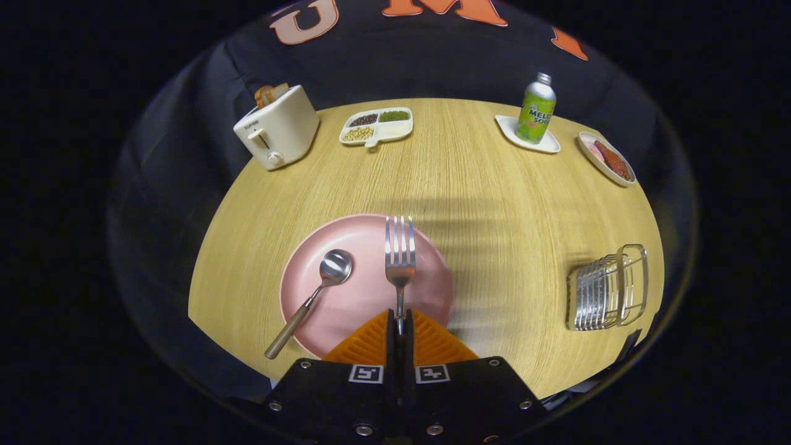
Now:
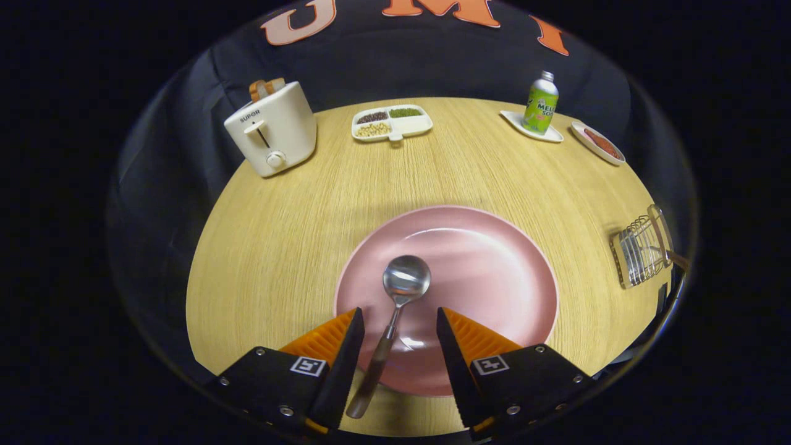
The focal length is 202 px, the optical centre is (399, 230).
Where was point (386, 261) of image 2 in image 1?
[325, 252]
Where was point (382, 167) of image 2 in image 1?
[354, 171]
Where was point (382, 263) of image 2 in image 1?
[322, 253]
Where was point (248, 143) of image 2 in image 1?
[252, 145]
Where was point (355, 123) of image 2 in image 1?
[346, 126]
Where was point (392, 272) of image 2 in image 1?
[325, 261]
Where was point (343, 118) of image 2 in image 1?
[342, 118]
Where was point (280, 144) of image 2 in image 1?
[278, 146]
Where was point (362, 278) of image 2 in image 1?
[307, 263]
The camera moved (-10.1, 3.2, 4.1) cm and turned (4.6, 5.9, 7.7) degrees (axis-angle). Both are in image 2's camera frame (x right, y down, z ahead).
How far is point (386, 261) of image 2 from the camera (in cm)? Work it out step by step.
Same point in image 1: (325, 252)
Lens distortion: small
Corrected for the turn = (325, 252) rotated by (-4.6, -5.9, -7.7) degrees = (304, 282)
Disparity in x = 304 - 386 = -82 px
Pixels from centre = 304 - 399 = -95 px
Depth = (focal length * move right - pixels from centre * move ahead) / disparity = (202 * (-10.1) - (-95) * 4.1) / (-82) = (-2040.2 - (-389.5)) / (-82) = -1650.7 / (-82) = 20.1 cm
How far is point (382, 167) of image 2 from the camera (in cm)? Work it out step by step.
Same point in image 1: (354, 171)
Lens distortion: too large to triangulate
Depth: about 29.2 cm
